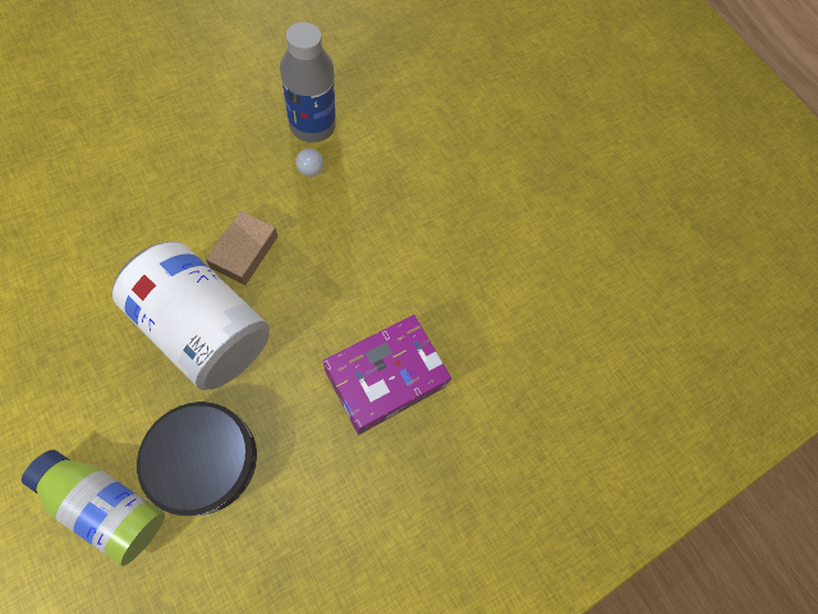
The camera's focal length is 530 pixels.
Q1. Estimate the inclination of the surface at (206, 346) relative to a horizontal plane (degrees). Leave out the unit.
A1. 17

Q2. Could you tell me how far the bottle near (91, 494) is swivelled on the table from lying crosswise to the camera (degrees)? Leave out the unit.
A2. 31

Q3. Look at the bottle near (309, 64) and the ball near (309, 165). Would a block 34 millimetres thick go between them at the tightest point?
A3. No

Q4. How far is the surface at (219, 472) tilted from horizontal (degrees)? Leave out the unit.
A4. 0

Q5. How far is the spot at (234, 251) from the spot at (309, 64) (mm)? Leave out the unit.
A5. 180

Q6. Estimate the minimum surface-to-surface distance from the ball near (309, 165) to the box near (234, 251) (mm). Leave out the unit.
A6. 68

